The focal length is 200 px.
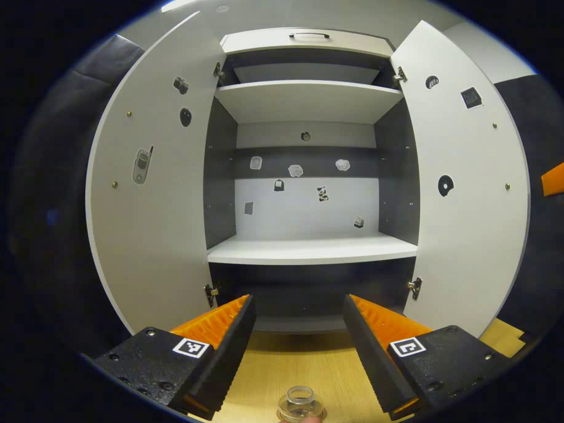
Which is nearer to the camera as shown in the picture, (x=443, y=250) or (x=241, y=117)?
(x=443, y=250)

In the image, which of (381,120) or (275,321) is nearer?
(275,321)

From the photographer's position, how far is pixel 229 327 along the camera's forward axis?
94 millimetres

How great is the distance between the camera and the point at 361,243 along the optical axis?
0.47 m

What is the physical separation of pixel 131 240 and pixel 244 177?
49.5 centimetres

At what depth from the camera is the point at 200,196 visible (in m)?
0.37

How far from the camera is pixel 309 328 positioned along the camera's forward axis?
376 millimetres

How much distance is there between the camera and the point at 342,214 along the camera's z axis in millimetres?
637

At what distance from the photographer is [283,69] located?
487 mm

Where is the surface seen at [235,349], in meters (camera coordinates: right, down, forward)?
(-0.028, 0.086, 0.081)

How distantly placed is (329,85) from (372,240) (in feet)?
1.56

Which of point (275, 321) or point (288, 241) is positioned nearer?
point (275, 321)

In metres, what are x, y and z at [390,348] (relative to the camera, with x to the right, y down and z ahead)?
(0.048, 0.071, 0.058)

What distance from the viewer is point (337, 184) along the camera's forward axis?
2.062 ft

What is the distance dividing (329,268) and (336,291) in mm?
98

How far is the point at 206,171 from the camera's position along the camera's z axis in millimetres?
430

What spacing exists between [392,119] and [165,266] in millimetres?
678

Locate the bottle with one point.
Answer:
(301, 405)
